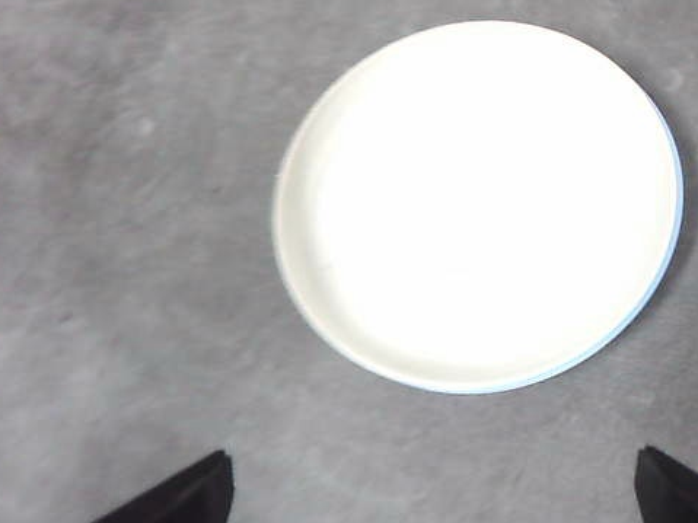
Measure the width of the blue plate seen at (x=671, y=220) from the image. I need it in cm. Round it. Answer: 22
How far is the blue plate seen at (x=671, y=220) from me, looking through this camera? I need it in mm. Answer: 315
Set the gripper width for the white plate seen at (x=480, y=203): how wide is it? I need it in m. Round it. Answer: 0.21
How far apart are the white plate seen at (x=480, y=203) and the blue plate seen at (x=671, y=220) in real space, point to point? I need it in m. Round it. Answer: 0.10
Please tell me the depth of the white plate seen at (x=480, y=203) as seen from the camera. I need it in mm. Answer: 360
